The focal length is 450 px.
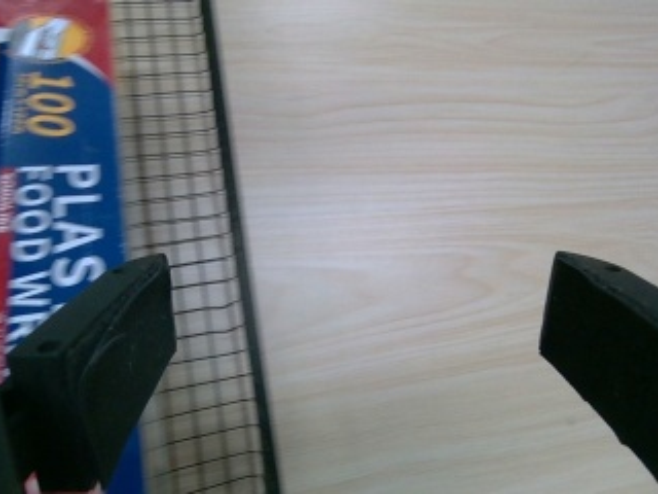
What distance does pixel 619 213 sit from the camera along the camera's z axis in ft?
1.073

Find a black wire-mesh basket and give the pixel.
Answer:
[233,256]

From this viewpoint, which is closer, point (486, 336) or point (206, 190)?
point (206, 190)

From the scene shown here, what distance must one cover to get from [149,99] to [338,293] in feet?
0.524

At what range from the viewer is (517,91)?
330 millimetres

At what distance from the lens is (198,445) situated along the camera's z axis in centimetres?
22.7

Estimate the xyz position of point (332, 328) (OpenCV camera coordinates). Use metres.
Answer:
(0.002, 0.047, 0.258)

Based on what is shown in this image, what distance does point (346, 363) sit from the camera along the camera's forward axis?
25.5 centimetres

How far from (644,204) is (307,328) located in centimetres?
26.9

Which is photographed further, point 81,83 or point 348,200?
point 348,200

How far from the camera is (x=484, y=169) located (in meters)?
0.307

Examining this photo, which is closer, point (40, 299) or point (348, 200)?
point (40, 299)

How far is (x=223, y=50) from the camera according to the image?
27.9 cm

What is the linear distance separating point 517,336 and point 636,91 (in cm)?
23.1

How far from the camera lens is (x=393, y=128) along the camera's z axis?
29.8 cm

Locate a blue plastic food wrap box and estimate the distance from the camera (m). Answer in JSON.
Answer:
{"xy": [58, 217], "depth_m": 0.145}

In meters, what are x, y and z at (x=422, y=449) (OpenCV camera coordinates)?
(0.053, 0.115, 0.254)

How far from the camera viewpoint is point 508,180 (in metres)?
0.311

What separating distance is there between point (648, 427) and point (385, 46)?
0.291 meters
